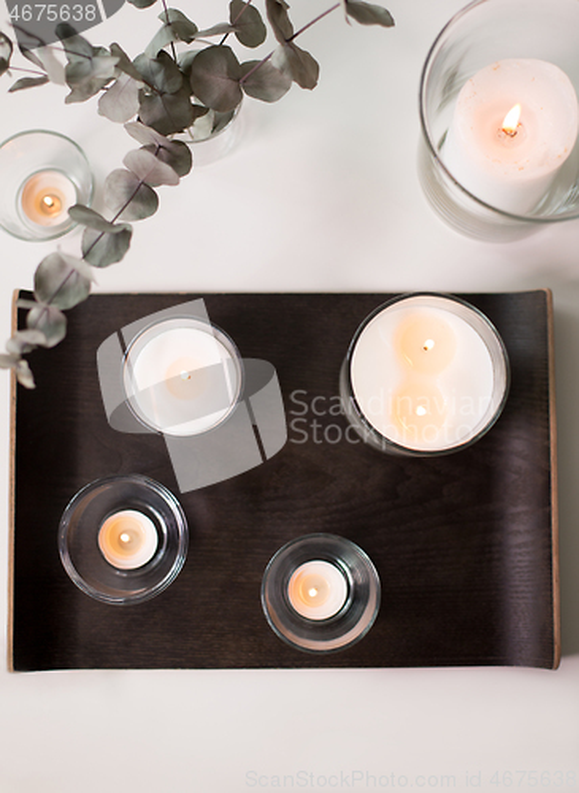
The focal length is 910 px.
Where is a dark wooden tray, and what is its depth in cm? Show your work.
Position in the image: (352, 490)
Endpoints: (15, 505), (552, 509)
Span in the image = √((552 - 15)² + (509 - 505)²) = 537 px
Actual span ≈ 35.0 cm
Distance = focal length · actual span / span in the image = 910 · 35.0 / 537 = 59.3 cm
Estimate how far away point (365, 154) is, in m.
0.622
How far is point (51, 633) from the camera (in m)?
0.589
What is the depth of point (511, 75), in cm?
58.0
